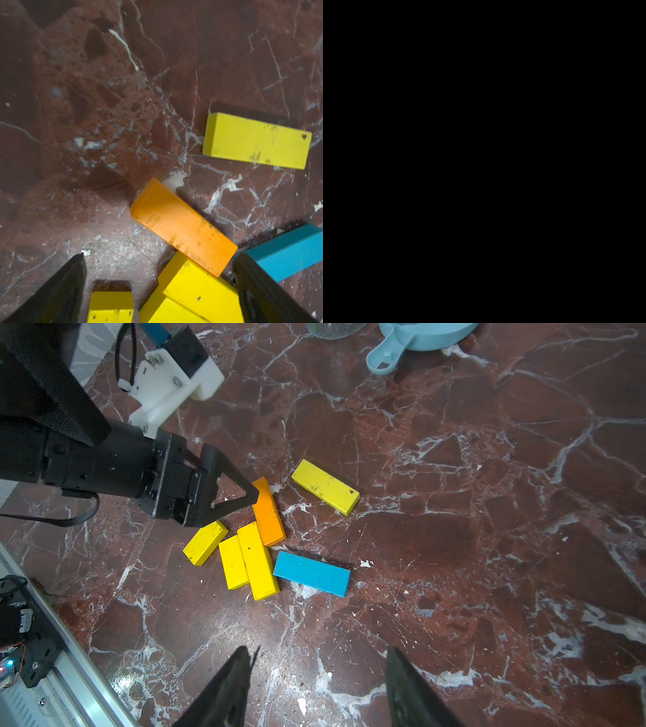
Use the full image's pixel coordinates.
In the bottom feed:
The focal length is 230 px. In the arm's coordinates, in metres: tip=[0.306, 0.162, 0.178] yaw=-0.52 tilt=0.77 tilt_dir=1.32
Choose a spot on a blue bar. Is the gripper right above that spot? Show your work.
Blue bar: at (311, 573)
Spot straight below the gripper: (354, 617)
Gap right in the image ≈ -0.046 m
Gap up in the image ≈ 0.045 m
Image right, in the arm's axes = (cos(yaw), sin(yaw)) = (cos(-0.52), sin(-0.52)) = (0.868, -0.497)
Image up, in the arm's axes = (-sin(yaw), cos(yaw)) = (0.497, 0.868)
Move = gap right × image right + gap up × image up = -0.046 × (0.868, -0.497) + 0.045 × (0.497, 0.868) = (-0.018, 0.062) m
New position = tip + move = (0.306, 0.162) + (-0.018, 0.062) = (0.288, 0.224) m
Distance to move = √((-0.018)² + 0.062²) = 0.065 m
Lined up (within 0.02 m)? 0.065 ≥ 0.02, so no
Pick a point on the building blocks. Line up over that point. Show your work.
Building blocks: at (257, 560)
Spot straight below the gripper: (354, 617)
Gap right in the image ≈ -0.117 m
Gap up in the image ≈ 0.060 m
Image right, in the arm's axes = (cos(yaw), sin(yaw)) = (cos(-0.52), sin(-0.52)) = (0.868, -0.497)
Image up, in the arm's axes = (-sin(yaw), cos(yaw)) = (0.497, 0.868)
Move = gap right × image right + gap up × image up = -0.117 × (0.868, -0.497) + 0.060 × (0.497, 0.868) = (-0.072, 0.110) m
New position = tip + move = (0.306, 0.162) + (-0.072, 0.110) = (0.234, 0.272) m
Distance to move = √((-0.072)² + 0.110²) = 0.131 m
Lined up before the move (within 0.02 m)? 0.131 ≥ 0.02, so no
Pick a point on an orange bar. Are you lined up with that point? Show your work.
Orange bar: at (268, 511)
Spot straight below the gripper: (354, 617)
Gap right in the image ≈ -0.106 m
Gap up in the image ≈ 0.119 m
Image right, in the arm's axes = (cos(yaw), sin(yaw)) = (cos(-0.52), sin(-0.52)) = (0.868, -0.497)
Image up, in the arm's axes = (-sin(yaw), cos(yaw)) = (0.497, 0.868)
Move = gap right × image right + gap up × image up = -0.106 × (0.868, -0.497) + 0.119 × (0.497, 0.868) = (-0.033, 0.156) m
New position = tip + move = (0.306, 0.162) + (-0.033, 0.156) = (0.273, 0.318) m
Distance to move = √((-0.033)² + 0.156²) = 0.159 m
Lined up (within 0.02 m)? 0.159 ≥ 0.02, so no
